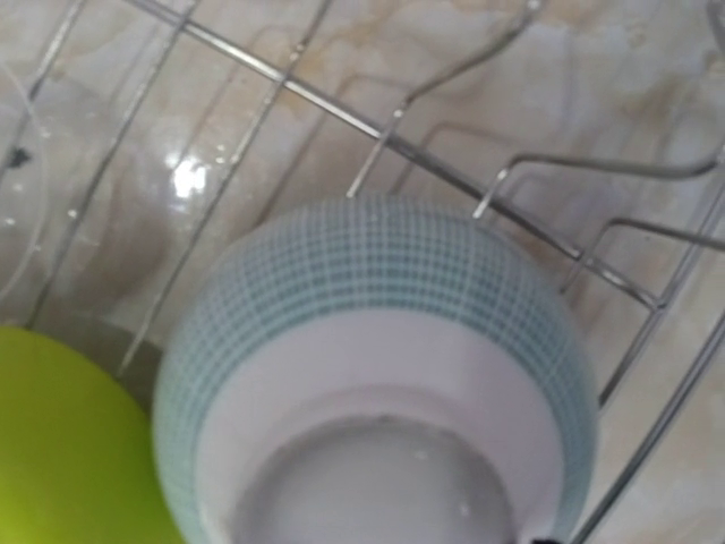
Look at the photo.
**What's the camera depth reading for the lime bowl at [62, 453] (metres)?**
0.119 m

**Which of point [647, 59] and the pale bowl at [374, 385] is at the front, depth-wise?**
the pale bowl at [374, 385]

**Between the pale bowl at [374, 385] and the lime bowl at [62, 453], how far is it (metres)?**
0.080 m

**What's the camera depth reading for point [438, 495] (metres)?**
0.080 m

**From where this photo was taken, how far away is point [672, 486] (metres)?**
0.180 m

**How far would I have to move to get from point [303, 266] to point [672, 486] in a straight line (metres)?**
0.160 m

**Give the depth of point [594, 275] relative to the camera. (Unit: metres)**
0.171 m

